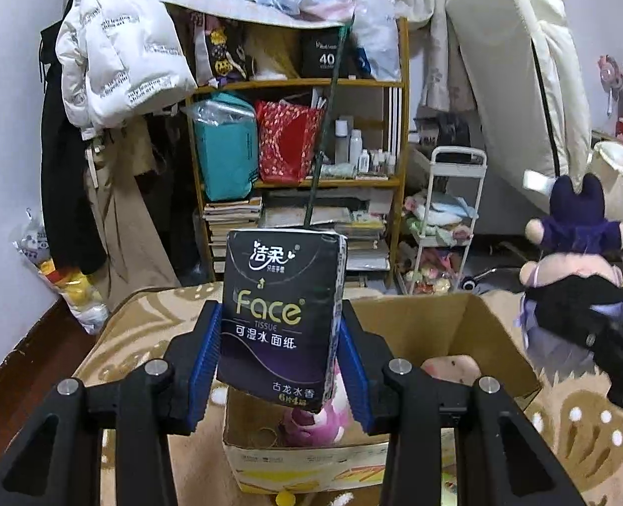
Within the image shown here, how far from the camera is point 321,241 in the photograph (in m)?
0.103

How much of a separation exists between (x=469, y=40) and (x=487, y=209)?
80.4cm

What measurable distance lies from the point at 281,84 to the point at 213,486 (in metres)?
0.927

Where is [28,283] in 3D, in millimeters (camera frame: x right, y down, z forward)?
(-971, 134, 723)

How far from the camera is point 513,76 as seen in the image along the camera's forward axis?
23.75 inches

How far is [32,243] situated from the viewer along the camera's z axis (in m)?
0.656

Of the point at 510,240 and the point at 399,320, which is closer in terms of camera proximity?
the point at 399,320

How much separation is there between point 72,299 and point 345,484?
103.7 cm

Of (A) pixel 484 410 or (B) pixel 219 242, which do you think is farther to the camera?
(B) pixel 219 242

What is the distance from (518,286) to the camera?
1.068 meters

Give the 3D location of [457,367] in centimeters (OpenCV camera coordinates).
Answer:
(15.0, 11.7, 27.2)

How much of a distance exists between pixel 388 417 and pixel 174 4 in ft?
2.957

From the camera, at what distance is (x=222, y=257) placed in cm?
107.0

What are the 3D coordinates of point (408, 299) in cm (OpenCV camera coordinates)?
(9.5, 4.6, 29.0)

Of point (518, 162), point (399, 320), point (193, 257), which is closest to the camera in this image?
point (399, 320)

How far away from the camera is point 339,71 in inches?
31.76

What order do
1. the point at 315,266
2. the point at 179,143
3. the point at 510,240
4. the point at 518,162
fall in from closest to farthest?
the point at 315,266 → the point at 518,162 → the point at 179,143 → the point at 510,240

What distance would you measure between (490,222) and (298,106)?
3.594ft

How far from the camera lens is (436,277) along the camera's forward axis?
3.526 ft

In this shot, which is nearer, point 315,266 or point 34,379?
point 315,266

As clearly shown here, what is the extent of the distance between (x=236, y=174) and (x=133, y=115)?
0.376 metres

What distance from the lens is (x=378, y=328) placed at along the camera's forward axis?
0.302 metres

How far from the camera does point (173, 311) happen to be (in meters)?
0.439
